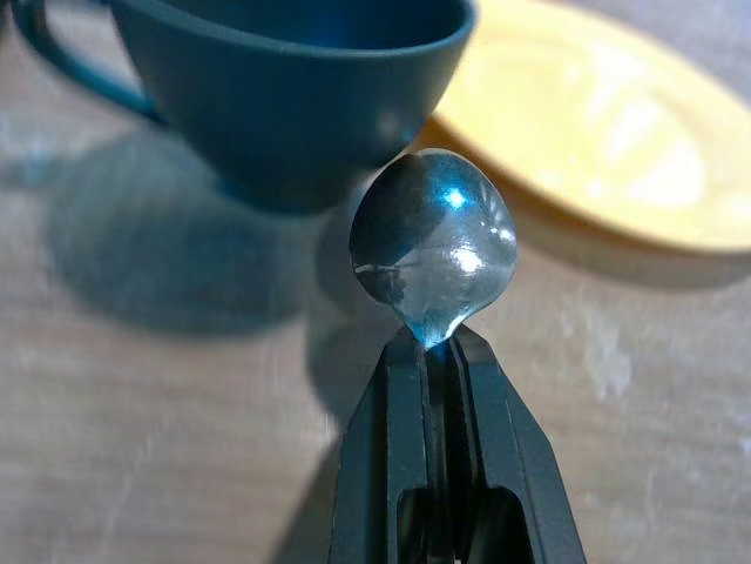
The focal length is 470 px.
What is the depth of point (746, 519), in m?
0.123
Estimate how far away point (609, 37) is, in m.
0.304
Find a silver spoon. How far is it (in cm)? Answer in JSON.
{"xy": [435, 248], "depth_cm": 10.4}
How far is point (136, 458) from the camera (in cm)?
10.3
